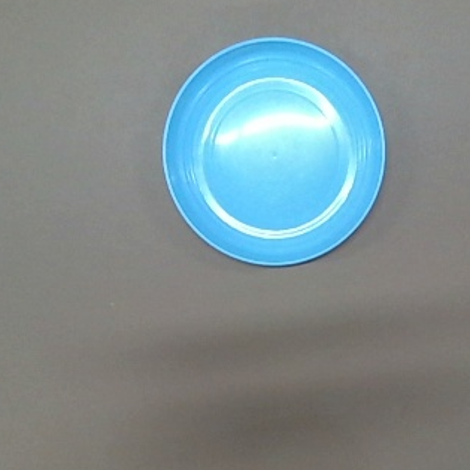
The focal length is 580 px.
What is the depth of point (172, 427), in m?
0.583
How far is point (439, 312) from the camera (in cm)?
56.2
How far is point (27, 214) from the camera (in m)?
0.548
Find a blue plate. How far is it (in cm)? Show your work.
Position in the image: (273, 139)
Edge pixels: (273, 38), (273, 264)
Size in pixels = 264 - 38 = 226 px
Actual size ≈ 19.9 cm
Depth = focal length · actual size / size in pixels = 580 · 19.9 / 226 = 51.1 cm
